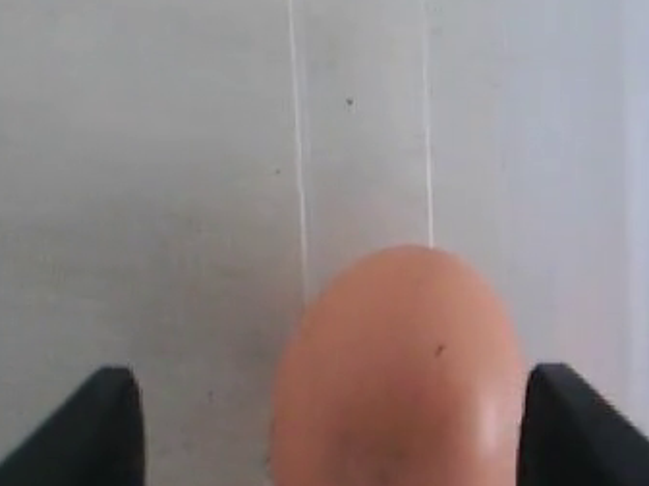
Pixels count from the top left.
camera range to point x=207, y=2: 16.9 centimeters
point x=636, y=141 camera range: 18.1 centimeters
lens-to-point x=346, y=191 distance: 17.6 centimeters
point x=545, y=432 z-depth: 10.7 centimeters
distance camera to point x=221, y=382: 18.0 centimeters
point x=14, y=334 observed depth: 17.6 centimeters
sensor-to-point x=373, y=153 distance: 17.6 centimeters
